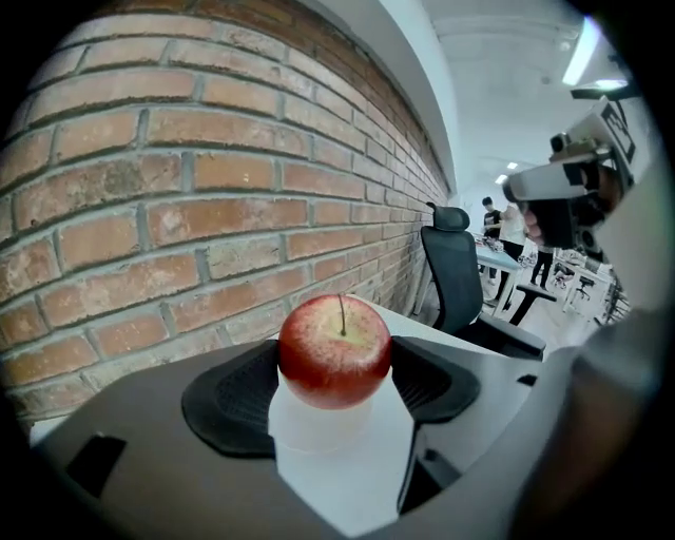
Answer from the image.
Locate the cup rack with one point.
No cup rack in view, so I can't say.
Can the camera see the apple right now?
yes
